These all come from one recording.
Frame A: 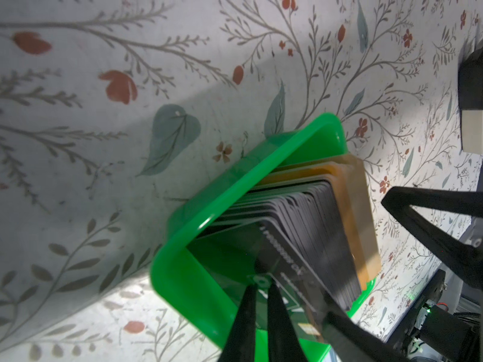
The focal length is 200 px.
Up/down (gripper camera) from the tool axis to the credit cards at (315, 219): up
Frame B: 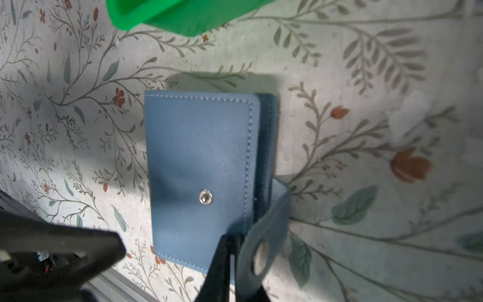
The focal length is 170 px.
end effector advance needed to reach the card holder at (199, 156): 1.7 cm
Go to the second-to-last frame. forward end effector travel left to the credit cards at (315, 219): 0.9 cm
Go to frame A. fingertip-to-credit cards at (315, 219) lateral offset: 2.5 cm to the right
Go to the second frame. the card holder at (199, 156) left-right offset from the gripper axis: 1.7 cm to the left
